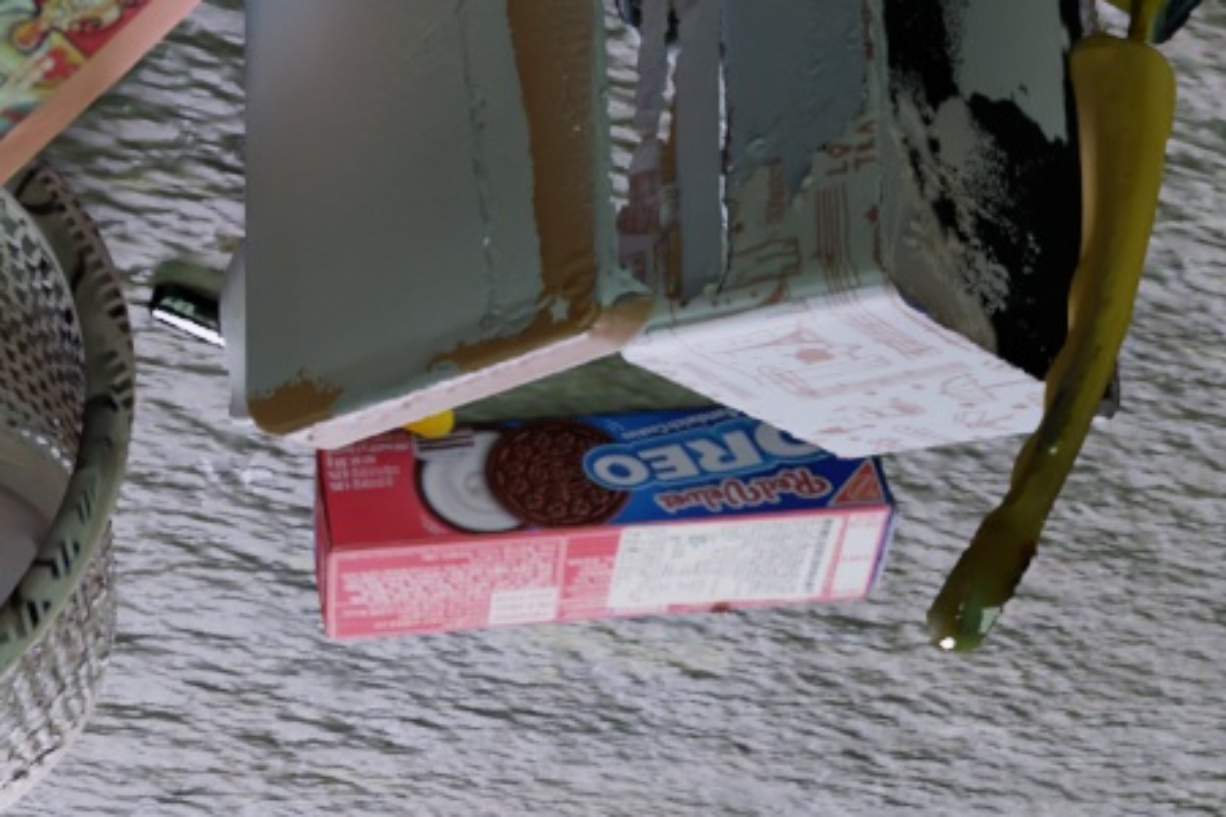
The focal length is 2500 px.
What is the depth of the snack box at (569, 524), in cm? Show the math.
Edge pixels: (313, 550), (894, 502)
True span parallel to the image plane ≈ 21.3 cm
Span in pixels = sqrt((894 - 313)^2 + (550 - 502)^2) = 583 px
Distance from the camera = focal length * true span / span in pixels = 2500 * 21.3 / 583 = 91.3 cm
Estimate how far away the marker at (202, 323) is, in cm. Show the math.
Edge pixels: (150, 283), (445, 438)
True span parallel to the image plane ≈ 11.5 cm
Span in pixels = sqrt((445 - 150)^2 + (438 - 283)^2) = 333 px
Distance from the camera = focal length * true span / span in pixels = 2500 * 11.5 / 333 = 86.3 cm
